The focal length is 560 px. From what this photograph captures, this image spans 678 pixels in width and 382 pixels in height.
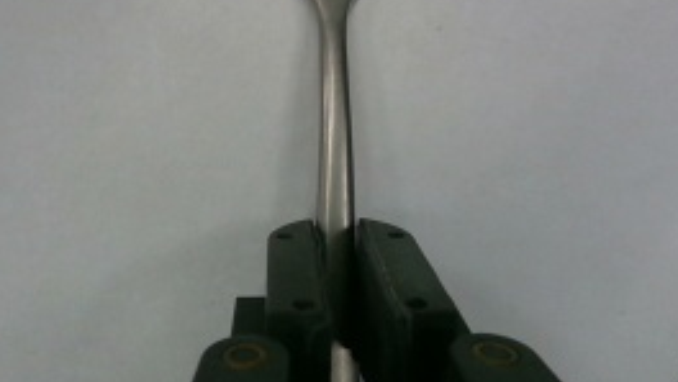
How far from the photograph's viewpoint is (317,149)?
4.39 inches

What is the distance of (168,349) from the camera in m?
0.108

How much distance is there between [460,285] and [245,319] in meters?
0.054

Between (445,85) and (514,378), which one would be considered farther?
(445,85)

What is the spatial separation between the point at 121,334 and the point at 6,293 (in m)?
0.024

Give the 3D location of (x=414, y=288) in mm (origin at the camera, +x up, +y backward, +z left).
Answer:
(-13, -77, -10)

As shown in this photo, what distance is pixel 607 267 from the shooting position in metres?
0.124

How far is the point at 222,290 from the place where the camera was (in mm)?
110

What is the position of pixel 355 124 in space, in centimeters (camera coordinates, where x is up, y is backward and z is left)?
(1.3, -11.4, -0.3)

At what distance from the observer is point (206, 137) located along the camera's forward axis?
10.9cm

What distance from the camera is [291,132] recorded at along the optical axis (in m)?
0.112

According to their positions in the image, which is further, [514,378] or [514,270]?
[514,270]

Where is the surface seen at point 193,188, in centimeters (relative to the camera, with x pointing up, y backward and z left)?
(0.0, -10.9, 2.9)

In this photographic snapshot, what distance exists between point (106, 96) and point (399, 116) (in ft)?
0.191

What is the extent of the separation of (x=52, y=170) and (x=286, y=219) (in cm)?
4.7

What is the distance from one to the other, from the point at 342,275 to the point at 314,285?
0.018m

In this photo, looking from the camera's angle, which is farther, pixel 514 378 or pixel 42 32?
pixel 42 32

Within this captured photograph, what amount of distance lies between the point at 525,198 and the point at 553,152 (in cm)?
1.1

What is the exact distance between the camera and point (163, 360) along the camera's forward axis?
0.353ft

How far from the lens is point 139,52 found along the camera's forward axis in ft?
0.351

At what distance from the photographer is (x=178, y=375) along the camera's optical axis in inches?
4.26
